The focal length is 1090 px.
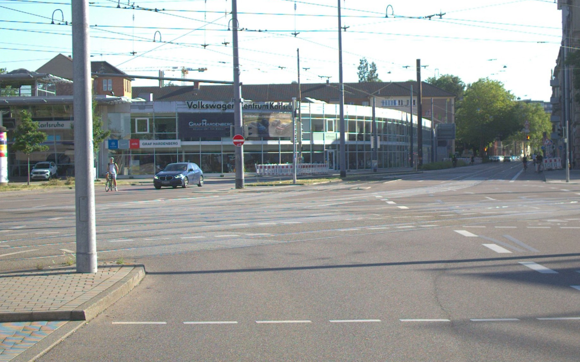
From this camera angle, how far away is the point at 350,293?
1302cm

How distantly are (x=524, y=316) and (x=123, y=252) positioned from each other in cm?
845

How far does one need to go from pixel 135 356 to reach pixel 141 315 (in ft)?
7.58

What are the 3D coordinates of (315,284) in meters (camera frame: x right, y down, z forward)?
(0.33, 1.31, 13.81)

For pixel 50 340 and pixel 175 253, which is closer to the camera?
pixel 50 340

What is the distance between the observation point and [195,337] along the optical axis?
380 inches

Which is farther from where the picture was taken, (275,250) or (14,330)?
(275,250)

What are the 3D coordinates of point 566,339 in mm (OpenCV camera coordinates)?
(2480, 1413, 9795)

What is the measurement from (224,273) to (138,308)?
146 inches

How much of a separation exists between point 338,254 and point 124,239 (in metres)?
5.32

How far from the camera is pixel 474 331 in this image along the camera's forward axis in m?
10.1

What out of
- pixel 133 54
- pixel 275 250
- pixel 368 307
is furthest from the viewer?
pixel 133 54

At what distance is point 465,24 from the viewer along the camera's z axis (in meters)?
32.3

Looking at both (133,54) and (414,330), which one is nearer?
(414,330)

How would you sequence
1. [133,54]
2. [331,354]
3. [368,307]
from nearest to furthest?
[331,354] → [368,307] → [133,54]

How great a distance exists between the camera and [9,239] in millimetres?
21523

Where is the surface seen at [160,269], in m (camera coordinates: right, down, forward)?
(-1.81, 1.23, 15.24)

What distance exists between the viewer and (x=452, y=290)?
526 inches

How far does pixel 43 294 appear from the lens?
1169 cm

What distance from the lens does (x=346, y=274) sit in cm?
1507

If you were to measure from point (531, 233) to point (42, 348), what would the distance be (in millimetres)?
14825

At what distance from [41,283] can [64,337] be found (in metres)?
3.44

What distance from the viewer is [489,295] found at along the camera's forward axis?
42.5 feet
